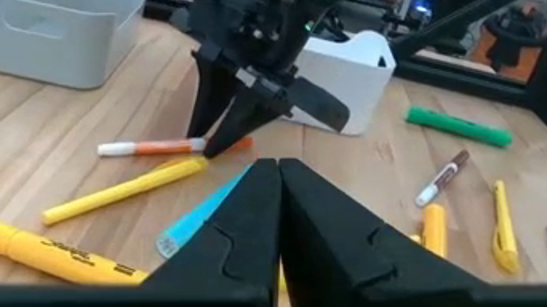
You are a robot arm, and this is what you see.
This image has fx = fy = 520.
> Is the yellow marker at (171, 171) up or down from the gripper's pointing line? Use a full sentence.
In the gripper's frame, the vertical direction toward the yellow marker at (171, 171) is down.
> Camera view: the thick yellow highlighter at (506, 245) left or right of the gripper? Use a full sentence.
The side of the gripper that the thick yellow highlighter at (506, 245) is on is the right.
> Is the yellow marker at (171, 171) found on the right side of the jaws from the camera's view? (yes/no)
No
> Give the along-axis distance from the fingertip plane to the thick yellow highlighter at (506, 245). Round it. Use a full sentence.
Depth-wise, along the approach, the thick yellow highlighter at (506, 245) lies in front of the fingers by 24 centimetres.
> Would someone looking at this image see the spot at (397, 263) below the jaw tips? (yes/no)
Yes.
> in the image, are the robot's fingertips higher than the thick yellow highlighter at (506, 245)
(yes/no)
Yes.
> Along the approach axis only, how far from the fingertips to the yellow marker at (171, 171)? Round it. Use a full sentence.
The forward distance from the fingertips along the tool axis to the yellow marker at (171, 171) is 26 centimetres.
